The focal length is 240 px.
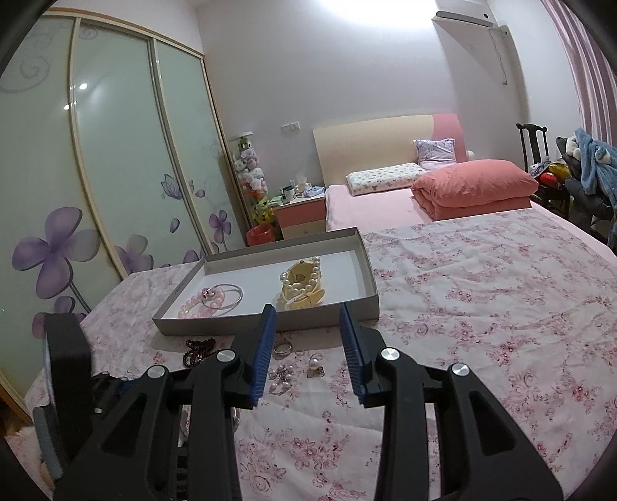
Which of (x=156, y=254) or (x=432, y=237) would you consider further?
(x=156, y=254)

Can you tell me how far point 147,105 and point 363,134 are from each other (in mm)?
1805

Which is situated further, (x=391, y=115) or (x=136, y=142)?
(x=391, y=115)

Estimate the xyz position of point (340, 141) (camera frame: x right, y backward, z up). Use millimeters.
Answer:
(299, -2010, 995)

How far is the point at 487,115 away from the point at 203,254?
10.141 ft

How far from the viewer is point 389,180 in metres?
1.715

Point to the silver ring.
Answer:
(283, 347)

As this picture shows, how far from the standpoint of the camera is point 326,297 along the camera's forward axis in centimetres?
31.8

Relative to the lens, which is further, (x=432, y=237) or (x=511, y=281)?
(x=432, y=237)

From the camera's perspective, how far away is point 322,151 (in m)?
2.067

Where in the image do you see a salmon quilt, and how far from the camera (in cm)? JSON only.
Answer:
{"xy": [474, 187], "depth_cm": 94.1}

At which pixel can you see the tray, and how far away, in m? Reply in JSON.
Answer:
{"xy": [260, 277], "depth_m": 0.410}

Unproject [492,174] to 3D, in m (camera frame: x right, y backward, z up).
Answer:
(0.967, -0.923, 0.398)

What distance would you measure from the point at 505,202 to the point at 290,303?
1283mm

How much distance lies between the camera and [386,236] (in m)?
0.442

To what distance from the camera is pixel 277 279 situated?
15.37 inches

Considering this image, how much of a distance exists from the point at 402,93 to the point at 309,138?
1.036 meters

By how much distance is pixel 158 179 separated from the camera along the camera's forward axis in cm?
125.4

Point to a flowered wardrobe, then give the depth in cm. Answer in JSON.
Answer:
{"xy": [116, 174], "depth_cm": 90.1}

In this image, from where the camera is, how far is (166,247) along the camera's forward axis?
1.274 metres

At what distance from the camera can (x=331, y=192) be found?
1981 mm
